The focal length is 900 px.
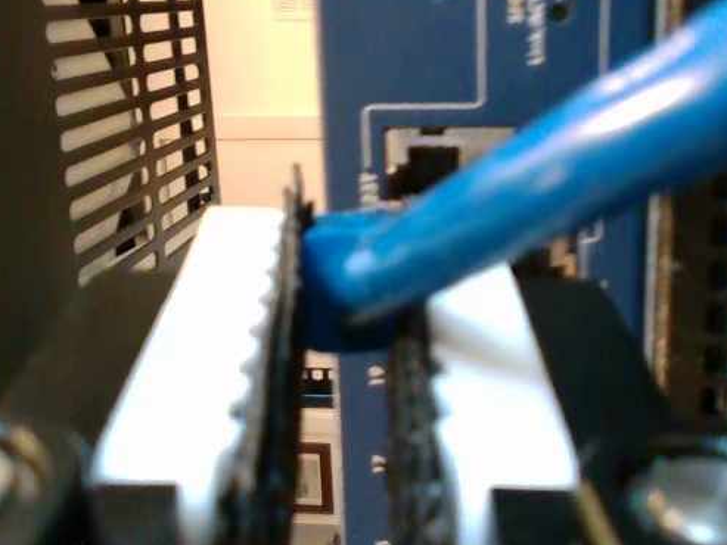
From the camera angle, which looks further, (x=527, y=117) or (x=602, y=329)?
(x=527, y=117)

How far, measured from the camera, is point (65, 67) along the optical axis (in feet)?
1.193

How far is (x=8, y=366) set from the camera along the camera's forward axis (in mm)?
338

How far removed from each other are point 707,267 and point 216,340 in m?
0.066

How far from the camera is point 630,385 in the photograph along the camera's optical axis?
7.7 cm

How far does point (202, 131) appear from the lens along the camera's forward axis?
531mm

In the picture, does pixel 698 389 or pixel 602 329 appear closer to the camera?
pixel 602 329

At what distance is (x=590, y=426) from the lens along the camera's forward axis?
0.071 meters

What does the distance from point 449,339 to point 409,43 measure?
0.175 ft

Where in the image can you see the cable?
(600,155)

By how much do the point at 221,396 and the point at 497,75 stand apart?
2.59 inches

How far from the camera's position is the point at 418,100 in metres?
0.123

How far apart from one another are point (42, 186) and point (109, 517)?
313 mm

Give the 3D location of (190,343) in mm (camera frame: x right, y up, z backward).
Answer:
(-15, -6, -81)

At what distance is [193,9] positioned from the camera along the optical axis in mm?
515

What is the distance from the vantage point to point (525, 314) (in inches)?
3.42

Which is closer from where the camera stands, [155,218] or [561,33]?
[561,33]

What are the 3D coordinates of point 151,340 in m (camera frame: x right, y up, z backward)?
(-0.019, -0.006, -0.082)
